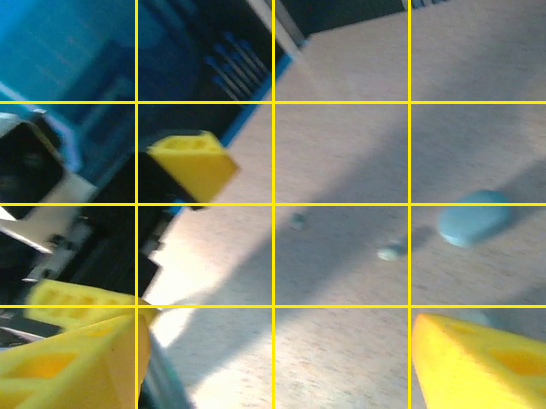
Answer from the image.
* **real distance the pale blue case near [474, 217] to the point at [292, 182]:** 28.1 centimeters
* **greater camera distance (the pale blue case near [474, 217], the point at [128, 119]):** The point at [128, 119]
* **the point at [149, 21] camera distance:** 65.5 centimeters
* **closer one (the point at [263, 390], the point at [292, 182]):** The point at [263, 390]
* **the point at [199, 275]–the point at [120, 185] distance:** 35.1 centimeters
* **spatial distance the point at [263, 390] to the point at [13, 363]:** 33.8 centimeters
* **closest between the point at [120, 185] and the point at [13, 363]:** The point at [13, 363]
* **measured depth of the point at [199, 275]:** 54.6 centimeters
